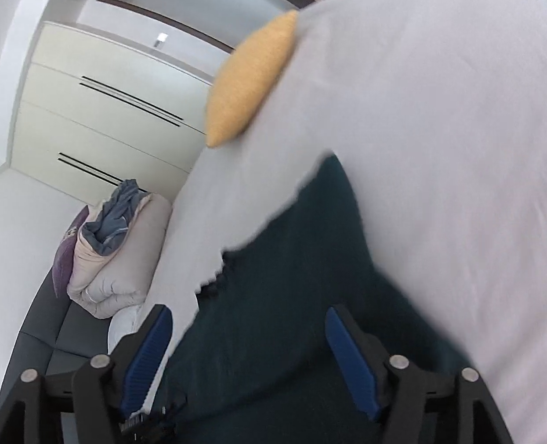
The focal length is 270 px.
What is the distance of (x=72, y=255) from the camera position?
1071 mm

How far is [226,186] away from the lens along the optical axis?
61.9 centimetres

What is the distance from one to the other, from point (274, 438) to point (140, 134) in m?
2.448

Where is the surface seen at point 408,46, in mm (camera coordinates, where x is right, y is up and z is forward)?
(147, 186, 214)

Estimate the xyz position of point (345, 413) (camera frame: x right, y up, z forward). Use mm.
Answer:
(47, -114, 129)

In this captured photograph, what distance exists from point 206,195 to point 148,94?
1.766 m

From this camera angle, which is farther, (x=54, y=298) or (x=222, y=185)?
(x=54, y=298)

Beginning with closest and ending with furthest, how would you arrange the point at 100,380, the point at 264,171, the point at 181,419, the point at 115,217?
the point at 100,380 < the point at 181,419 < the point at 264,171 < the point at 115,217

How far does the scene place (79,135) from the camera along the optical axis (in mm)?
1908

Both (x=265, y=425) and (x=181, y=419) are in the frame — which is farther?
(x=181, y=419)

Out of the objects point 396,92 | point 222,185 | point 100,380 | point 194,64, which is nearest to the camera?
point 100,380

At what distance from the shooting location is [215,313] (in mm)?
354

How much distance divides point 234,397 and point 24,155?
305.7 centimetres

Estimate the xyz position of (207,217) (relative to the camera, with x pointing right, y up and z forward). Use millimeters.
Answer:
(-166, 12, 664)

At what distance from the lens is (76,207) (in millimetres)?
2153

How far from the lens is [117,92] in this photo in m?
1.821

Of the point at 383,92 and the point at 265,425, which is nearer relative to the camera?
the point at 265,425

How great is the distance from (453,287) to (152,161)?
2510 millimetres

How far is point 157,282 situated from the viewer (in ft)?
3.162

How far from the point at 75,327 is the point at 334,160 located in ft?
5.793

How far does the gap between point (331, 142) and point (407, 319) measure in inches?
8.39

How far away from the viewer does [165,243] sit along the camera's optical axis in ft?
3.996

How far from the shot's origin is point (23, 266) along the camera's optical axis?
1406 mm
